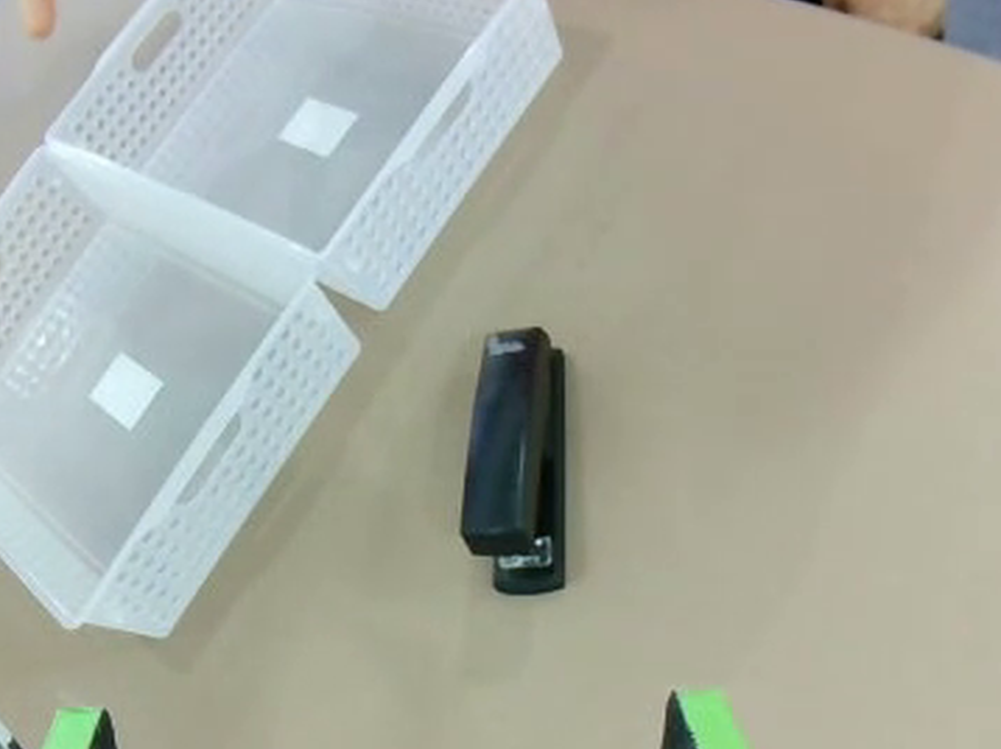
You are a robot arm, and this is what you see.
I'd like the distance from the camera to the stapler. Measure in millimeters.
421 mm.
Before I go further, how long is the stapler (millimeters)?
119 mm.
